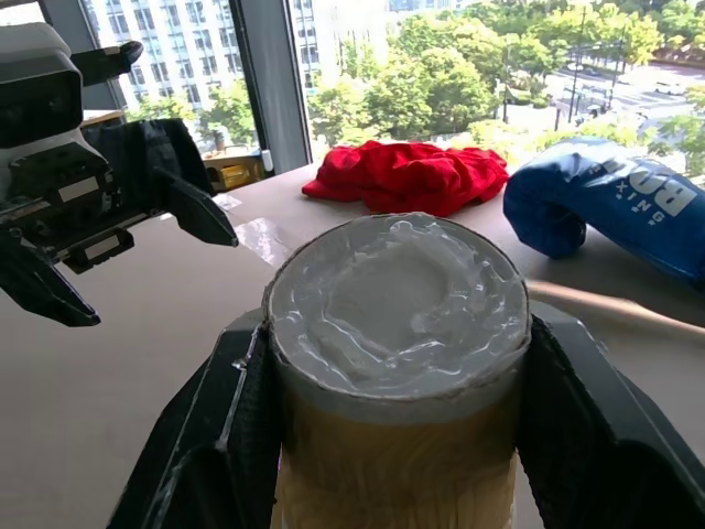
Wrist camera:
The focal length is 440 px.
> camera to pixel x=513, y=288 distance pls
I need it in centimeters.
Its depth is about 8.1cm.
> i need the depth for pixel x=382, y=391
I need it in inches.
Estimated at 2.7in.
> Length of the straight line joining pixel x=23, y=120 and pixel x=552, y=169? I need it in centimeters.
About 36.3cm.
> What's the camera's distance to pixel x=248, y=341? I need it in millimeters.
Close to 77mm.
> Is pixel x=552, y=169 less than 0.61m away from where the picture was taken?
Yes
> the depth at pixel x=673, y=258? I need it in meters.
It's 0.317m away.
